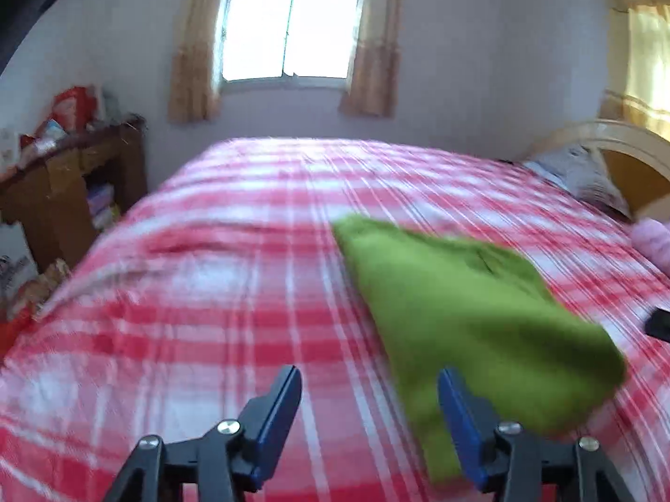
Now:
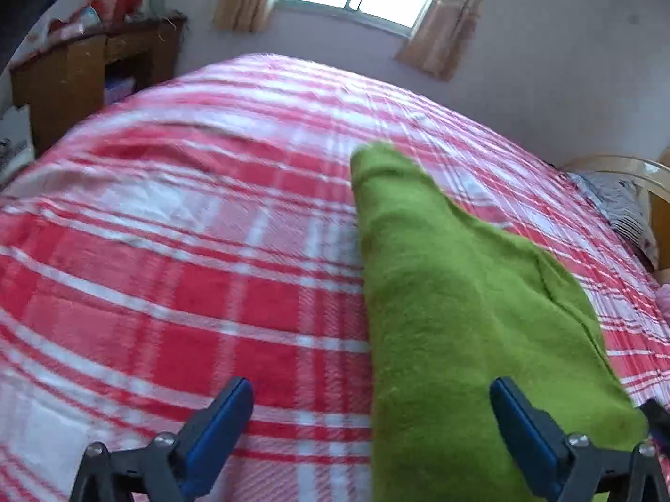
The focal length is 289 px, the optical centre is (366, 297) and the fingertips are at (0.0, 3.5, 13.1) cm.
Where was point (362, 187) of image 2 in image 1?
[346, 241]
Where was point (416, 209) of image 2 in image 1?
[382, 250]
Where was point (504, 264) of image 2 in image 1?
[454, 262]
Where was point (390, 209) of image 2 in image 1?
[365, 256]
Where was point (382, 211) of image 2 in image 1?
[361, 259]
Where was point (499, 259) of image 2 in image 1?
[450, 259]
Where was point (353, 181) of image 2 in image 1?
[338, 242]
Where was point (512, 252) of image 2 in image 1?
[458, 253]
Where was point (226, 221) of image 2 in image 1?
[268, 283]
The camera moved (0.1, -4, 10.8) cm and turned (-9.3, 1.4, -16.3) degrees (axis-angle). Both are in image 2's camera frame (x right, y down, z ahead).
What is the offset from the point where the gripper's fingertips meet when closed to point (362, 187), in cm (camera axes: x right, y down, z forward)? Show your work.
Same point in image 1: (346, 241)
Lens distortion: small
Corrected for the turn = (346, 241) rotated by (9.3, -1.4, 16.3) degrees = (362, 186)
Disparity in y = 186 - 187 = -1 px, too small to triangulate
Estimated depth: about 20.3 cm
Right of the camera: about -0.3 cm
Down from the camera: about -8.1 cm
Offset = (right, down, depth) - fingertips = (-0.3, -8.1, 20.3) - (0.0, 3.5, 13.1) = (-0.3, -11.6, 7.2) cm
Between the fingers? no
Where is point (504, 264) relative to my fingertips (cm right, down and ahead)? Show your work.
Same point in image 1: (454, 262)
Lens distortion: too large to triangulate
Estimated depth: about 21.7 cm
Right of the camera: about 11.3 cm
Down from the camera: about -2.7 cm
Offset = (right, down, depth) - fingertips = (11.3, -2.7, 21.7) - (0.0, 3.5, 13.1) = (11.3, -6.2, 8.6) cm
Between the fingers? no
